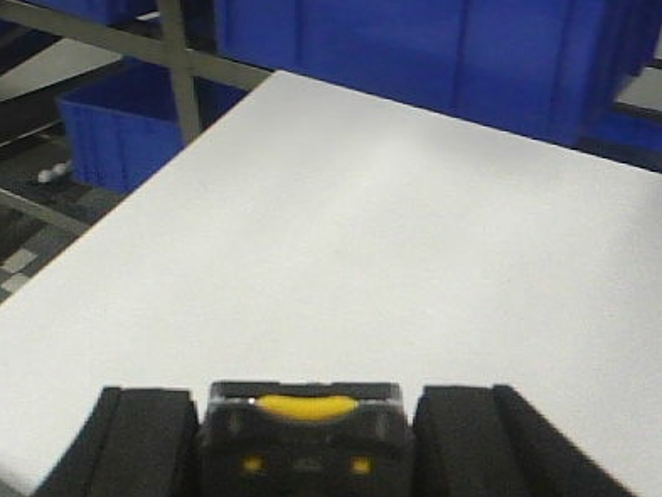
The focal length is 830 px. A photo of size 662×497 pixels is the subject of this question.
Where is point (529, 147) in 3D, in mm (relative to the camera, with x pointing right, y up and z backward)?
(178, 91, -748)

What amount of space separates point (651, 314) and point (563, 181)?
0.16m

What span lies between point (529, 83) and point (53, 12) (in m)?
0.68

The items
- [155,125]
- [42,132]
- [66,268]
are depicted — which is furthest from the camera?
[42,132]

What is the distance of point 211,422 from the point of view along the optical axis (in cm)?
10.7

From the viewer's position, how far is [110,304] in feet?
2.03

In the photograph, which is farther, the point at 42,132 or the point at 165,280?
the point at 42,132

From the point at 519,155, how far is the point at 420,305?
0.21m

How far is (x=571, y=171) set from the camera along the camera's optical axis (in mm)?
722

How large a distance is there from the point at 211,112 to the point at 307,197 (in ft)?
1.53

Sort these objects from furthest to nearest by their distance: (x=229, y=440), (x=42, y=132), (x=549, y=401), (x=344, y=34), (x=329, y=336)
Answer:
(x=42, y=132)
(x=344, y=34)
(x=329, y=336)
(x=549, y=401)
(x=229, y=440)

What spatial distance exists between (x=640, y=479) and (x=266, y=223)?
0.34 m

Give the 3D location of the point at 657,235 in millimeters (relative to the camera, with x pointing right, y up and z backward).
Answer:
(254, 11, -656)

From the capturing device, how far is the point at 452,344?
57.6 centimetres

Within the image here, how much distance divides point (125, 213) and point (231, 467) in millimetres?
624

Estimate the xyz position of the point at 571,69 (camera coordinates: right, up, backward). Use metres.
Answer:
(0.226, 0.168, -0.785)

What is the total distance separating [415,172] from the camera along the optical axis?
2.378ft

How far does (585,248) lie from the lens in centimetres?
64.6

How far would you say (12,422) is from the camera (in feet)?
1.76

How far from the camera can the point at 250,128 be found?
786mm

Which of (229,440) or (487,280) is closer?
(229,440)

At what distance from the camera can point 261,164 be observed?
744 mm

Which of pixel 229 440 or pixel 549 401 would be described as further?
pixel 549 401
